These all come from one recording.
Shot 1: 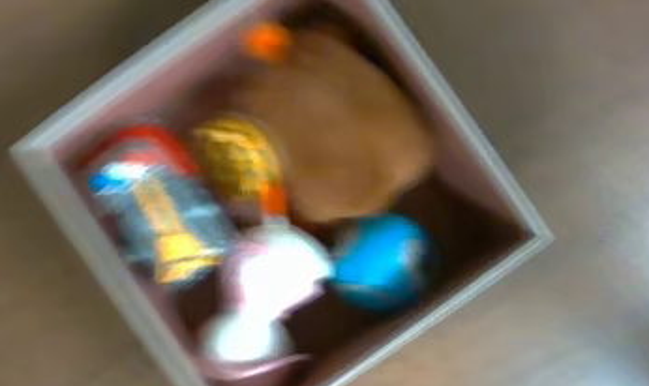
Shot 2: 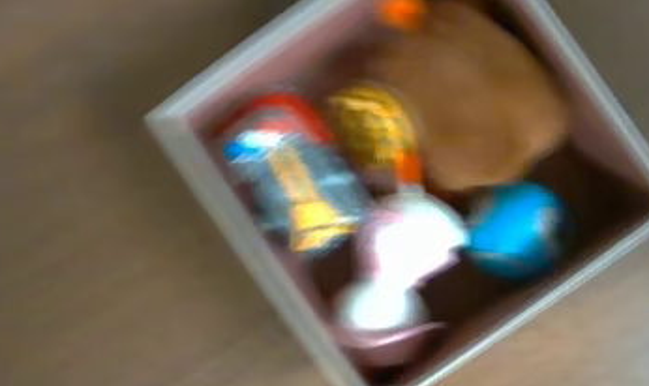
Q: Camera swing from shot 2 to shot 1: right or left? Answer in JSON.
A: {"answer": "right"}
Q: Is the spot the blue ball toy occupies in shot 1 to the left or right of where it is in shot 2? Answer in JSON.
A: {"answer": "left"}
